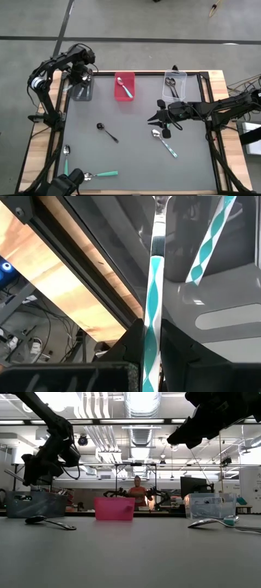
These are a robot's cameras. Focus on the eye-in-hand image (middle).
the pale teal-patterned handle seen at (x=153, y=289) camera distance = 0.091 m.
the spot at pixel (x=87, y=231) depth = 0.180 m.
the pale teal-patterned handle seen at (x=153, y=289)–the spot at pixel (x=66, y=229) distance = 0.160 m.
